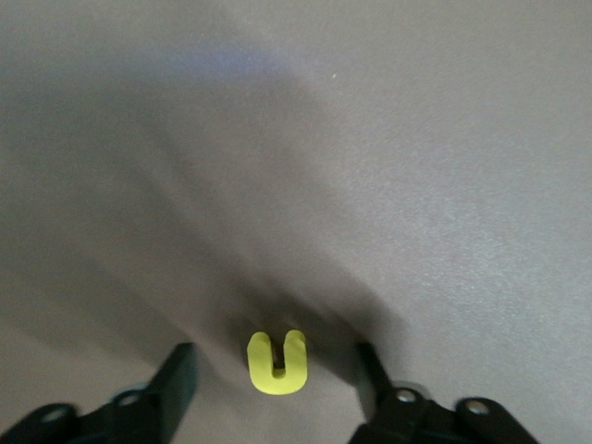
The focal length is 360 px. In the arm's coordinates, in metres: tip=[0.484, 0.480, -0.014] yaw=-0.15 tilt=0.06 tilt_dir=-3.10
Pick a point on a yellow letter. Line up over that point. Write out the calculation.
Yellow letter: at (277, 384)
Going straight down, the gripper lands at: (274, 353)
Gap right in the picture ~ 0.005 m
Gap up in the picture ~ -0.003 m
Picture right, in the arm's axes = (cos(yaw), sin(yaw)) = (cos(-0.15), sin(-0.15)) = (0.989, -0.149)
Picture up, in the arm's axes = (-sin(yaw), cos(yaw)) = (0.149, 0.989)
Move = gap right * picture right + gap up * picture up = 0.005 * (0.989, -0.149) + (-0.003) * (0.149, 0.989) = (0.004, -0.004) m
Goal = tip + move = (0.484, 0.480) + (0.004, -0.004) = (0.488, 0.476) m
Length of the move = sqrt(0.004**2 + (-0.004)**2) = 0.006 m
Lined up before the move (within 0.02 m)? 0.006 < 0.02, so yes
